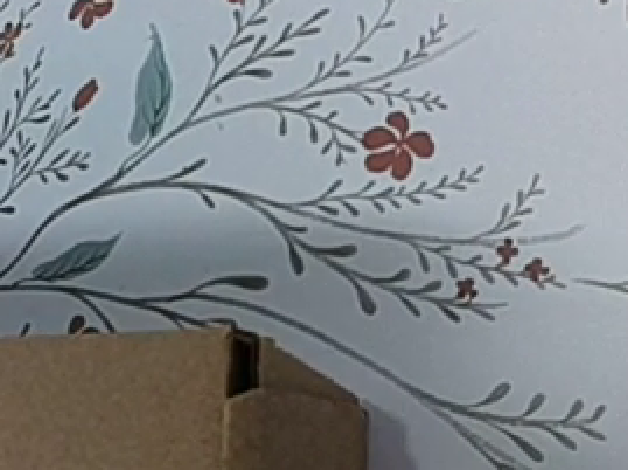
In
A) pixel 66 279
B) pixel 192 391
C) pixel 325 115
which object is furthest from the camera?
pixel 66 279

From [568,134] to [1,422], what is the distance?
0.108 meters

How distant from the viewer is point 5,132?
8.42 inches

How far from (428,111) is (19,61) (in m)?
0.129

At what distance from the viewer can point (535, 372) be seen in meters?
0.132

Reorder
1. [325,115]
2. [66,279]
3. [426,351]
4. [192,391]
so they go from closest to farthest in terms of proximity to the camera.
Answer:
[192,391] < [426,351] < [325,115] < [66,279]

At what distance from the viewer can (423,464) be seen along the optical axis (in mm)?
137

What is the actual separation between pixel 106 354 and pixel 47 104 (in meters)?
0.119

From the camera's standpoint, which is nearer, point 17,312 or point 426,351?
point 426,351

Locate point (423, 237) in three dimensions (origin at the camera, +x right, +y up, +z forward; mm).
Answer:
(20, 0, 148)

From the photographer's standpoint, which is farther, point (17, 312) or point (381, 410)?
point (17, 312)

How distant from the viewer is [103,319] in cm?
17.9

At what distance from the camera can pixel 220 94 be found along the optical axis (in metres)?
0.179

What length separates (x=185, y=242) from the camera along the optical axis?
174 mm

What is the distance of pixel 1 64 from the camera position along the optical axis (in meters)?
0.224

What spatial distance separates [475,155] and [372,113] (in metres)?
0.024

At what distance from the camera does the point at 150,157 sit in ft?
0.606

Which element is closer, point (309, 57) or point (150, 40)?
point (309, 57)

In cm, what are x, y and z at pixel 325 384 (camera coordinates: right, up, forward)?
(0.2, -2.4, 12.6)

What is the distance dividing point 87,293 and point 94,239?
0.013 m

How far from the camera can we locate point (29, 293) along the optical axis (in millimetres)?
193

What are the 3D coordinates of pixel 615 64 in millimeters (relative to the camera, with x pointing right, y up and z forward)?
(56, 31, 138)

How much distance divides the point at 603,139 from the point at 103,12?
13.6cm
